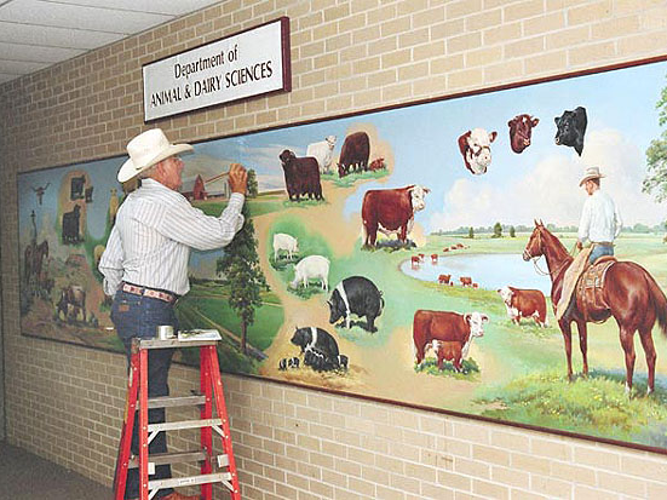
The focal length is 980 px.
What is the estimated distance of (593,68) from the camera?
135 inches

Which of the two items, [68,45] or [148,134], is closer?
[148,134]

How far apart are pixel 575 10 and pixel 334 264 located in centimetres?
170

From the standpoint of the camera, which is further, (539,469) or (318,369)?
(318,369)

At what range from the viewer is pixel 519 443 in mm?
3744

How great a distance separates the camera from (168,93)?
5797 mm

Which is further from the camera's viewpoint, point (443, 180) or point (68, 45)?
point (68, 45)

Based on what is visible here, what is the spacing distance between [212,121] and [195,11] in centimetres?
64

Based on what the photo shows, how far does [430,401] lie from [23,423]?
4.75 m

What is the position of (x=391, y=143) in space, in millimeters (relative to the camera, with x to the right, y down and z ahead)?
(253, -464, 4272)

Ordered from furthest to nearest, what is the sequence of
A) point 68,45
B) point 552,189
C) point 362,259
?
point 68,45
point 362,259
point 552,189

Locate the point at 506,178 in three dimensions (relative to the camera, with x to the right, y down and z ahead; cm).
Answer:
(67, -27, 377)

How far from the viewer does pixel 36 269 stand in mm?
7468

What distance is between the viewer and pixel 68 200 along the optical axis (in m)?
7.00

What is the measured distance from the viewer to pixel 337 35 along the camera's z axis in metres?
4.59

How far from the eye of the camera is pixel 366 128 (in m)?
4.41

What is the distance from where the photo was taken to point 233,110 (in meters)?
5.30

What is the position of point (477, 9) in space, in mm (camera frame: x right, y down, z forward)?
(568, -950, 3863)

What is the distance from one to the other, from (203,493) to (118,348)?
5.26ft

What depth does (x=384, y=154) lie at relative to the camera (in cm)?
431

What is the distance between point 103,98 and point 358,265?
2840 millimetres

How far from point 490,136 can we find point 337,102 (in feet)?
3.32

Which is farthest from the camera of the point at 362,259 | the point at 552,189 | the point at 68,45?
the point at 68,45
